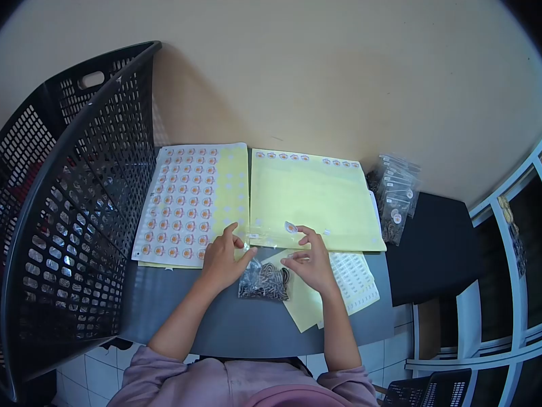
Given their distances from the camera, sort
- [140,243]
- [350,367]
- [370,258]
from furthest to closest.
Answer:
1. [370,258]
2. [140,243]
3. [350,367]

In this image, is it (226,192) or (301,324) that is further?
(226,192)

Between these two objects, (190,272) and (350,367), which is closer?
(350,367)

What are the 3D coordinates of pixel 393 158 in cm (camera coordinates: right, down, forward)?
(38.4, -14.3, 56.4)

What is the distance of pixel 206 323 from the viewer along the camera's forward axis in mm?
309

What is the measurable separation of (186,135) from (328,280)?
1.598 ft

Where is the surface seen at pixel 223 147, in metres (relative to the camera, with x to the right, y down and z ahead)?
(-0.127, -0.154, 0.542)

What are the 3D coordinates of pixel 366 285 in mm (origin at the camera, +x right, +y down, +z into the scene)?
(217, 179, 409)

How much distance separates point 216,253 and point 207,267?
0.03 m

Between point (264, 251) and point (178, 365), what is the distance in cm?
27.7

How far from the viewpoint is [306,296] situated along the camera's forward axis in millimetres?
379

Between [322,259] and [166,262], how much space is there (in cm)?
29.6

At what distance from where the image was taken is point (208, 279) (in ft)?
1.01

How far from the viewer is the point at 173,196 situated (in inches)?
17.40

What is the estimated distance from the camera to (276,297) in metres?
0.36

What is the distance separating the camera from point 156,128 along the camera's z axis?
1.527 ft

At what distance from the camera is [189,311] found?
0.28 m

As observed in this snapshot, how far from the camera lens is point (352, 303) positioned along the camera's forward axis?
15.11 inches

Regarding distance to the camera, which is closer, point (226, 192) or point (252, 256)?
point (252, 256)

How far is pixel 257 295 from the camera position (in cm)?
35.9

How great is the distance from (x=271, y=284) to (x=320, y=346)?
0.535 feet

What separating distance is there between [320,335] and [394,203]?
0.43 metres

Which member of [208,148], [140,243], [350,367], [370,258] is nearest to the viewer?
[350,367]
